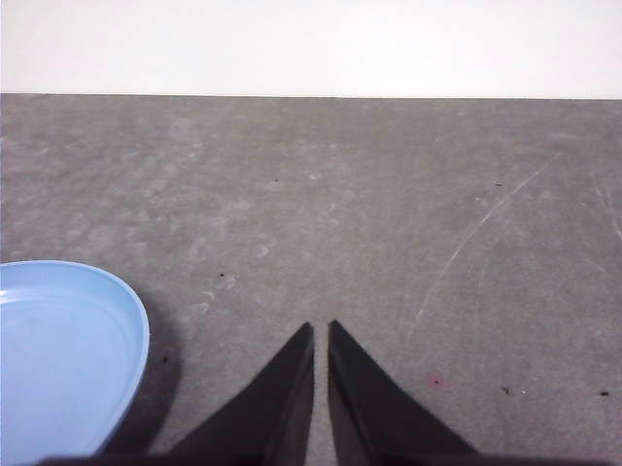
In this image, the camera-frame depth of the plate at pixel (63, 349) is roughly 264mm.
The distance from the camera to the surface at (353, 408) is 80mm.
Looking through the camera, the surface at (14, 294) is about 292mm away.
